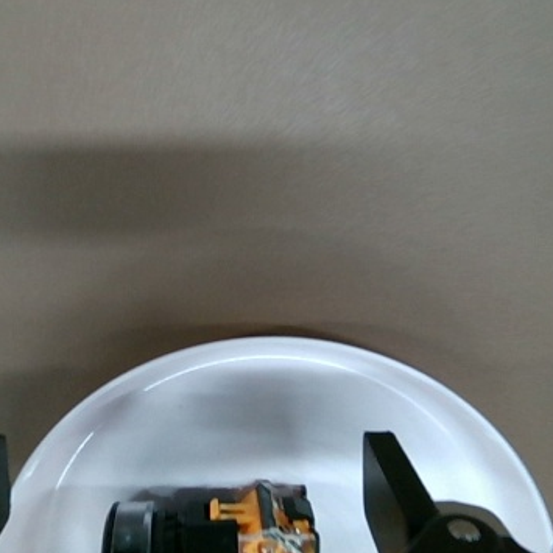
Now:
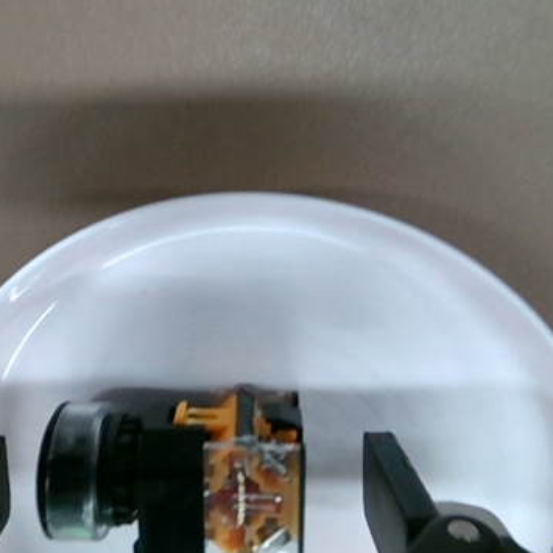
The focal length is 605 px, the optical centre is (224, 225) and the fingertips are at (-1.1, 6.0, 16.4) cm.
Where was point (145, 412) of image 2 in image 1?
[184, 509]
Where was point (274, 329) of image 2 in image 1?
[286, 435]
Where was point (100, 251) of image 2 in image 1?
[141, 379]
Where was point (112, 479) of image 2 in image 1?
out of view
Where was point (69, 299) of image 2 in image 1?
[113, 418]
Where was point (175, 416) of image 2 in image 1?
[210, 513]
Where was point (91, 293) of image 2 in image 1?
[132, 411]
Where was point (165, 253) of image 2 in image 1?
[195, 378]
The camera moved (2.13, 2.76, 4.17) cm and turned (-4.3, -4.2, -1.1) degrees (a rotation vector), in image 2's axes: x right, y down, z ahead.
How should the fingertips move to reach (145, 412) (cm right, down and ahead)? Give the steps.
In image 1: (184, 509)
Lens distortion: small
Without the rotation = (184, 509) rotated by (4.3, 4.2, 1.1) degrees = (224, 454)
Shift in x = 224 - 145 = 79 px
Pixels from centre = 224 - 224 = 0 px
Depth = (focal length × move right - pixels from centre × move ahead) / shift = (605 × 2.13 - 0 × 4.17) / 79 = (1288.65 - 0) / 79 = 1288.65 / 79 = 16.3 cm
Right of the camera = (x - centre x) × depth / focal length = (145 - 224) × 16.3 / 605 = -2.1 cm
Down from the camera = (y - centre y) × depth / focal length = (412 - 225) × 16.3 / 605 = 5.0 cm
Offset = (right, down, depth) - fingertips = (-2.1, 5.0, 16.3) - (-1.1, 6.0, 16.4) = (-1.0, -1.0, -0.1) cm
Is that point where the fingertips would close? yes
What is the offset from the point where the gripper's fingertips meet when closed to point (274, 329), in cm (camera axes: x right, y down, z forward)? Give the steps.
In image 1: (286, 435)
Lens distortion: small
Without the rotation = (286, 435) rotated by (4.3, 4.2, 1.1) degrees = (326, 389)
Shift in y = 389 - 329 = 60 px
Pixels from centre = 389 - 225 = 164 px
Depth = (focal length × move down - pixels from centre × move ahead) / shift = (605 × 2.76 - 164 × 4.17) / 60 = (1669.8 - 683.88) / 60 = 985.92 / 60 = 16.4 cm
Right of the camera = (x - centre x) × depth / focal length = (274 - 224) × 16.4 / 605 = 1.4 cm
Down from the camera = (y - centre y) × depth / focal length = (329 - 225) × 16.4 / 605 = 2.8 cm
Offset = (right, down, depth) - fingertips = (1.4, 2.8, 16.4) - (-1.1, 6.0, 16.4) = (2.5, -3.2, 0.0) cm
Is that point where the fingertips would close? no
